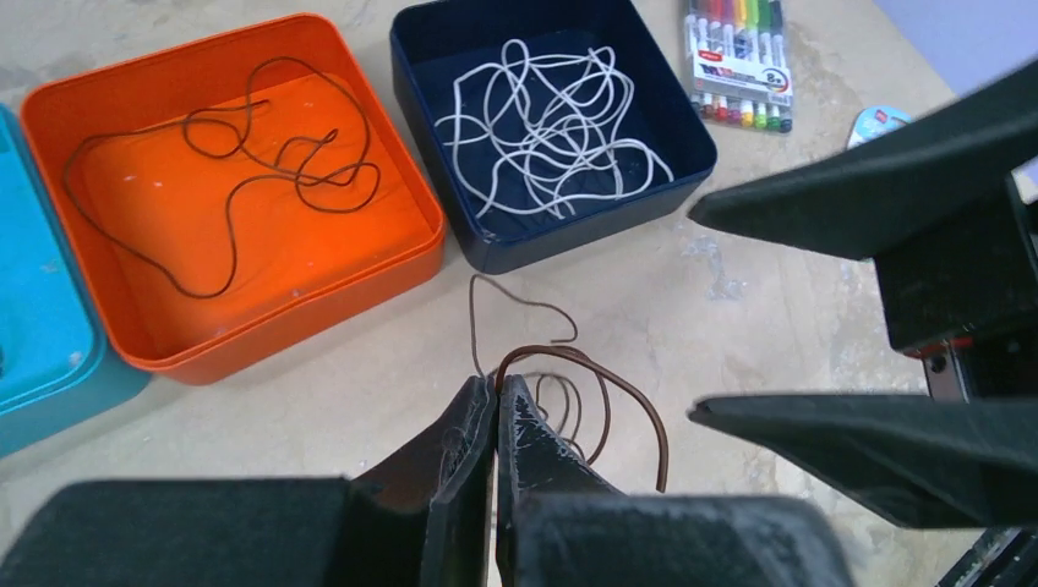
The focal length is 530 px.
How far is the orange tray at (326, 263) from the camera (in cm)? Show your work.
Real span ≈ 19.3 cm
Edges: (179, 46), (302, 338)
Apparent span = √((302 - 179)² + (338 - 46)²) = 317 px
Distance = focal length × real span / apparent span = 530 × 19.3 / 317 = 32.3 cm
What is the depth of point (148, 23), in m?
0.381
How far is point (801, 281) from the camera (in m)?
0.414
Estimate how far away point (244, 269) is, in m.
0.338
